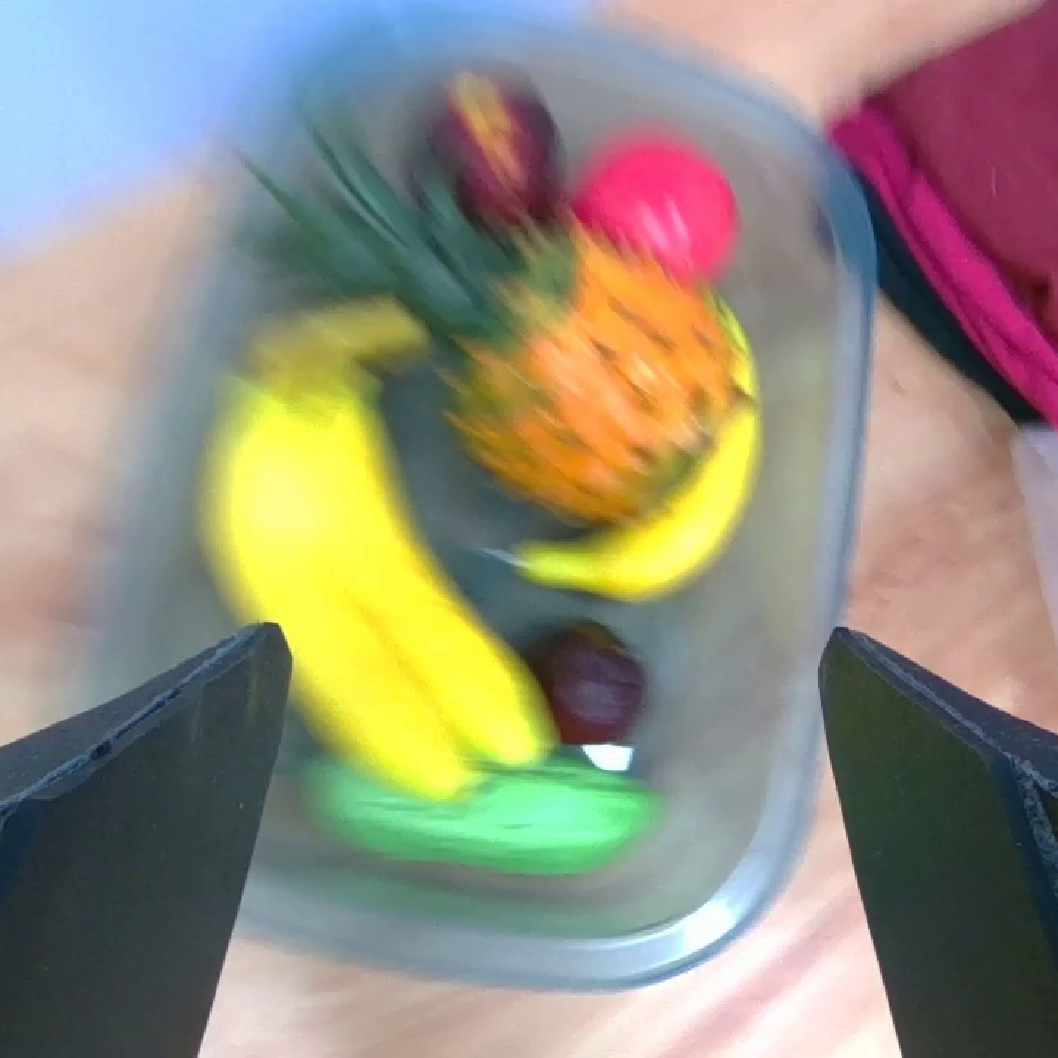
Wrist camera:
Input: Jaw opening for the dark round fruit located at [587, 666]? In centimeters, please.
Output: approx. 3.9 cm
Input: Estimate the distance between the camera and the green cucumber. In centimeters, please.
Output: approx. 33.0 cm
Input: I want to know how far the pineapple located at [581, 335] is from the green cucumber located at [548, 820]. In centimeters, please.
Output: approx. 16.9 cm
